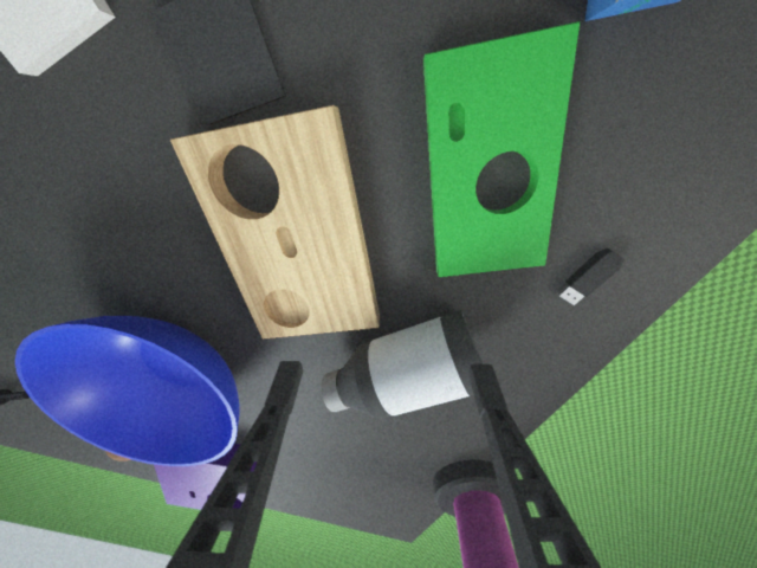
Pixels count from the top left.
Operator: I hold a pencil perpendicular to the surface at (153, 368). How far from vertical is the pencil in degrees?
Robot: 2
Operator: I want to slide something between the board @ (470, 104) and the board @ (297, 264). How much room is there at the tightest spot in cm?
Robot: 5
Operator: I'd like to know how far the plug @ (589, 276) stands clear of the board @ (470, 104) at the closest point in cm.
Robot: 3
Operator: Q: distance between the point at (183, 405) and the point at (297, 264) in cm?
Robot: 20
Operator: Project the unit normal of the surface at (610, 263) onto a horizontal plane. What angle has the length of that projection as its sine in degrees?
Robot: 5
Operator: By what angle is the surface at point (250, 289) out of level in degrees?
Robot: 0
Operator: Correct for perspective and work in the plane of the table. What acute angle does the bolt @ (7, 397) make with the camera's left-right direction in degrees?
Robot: 9
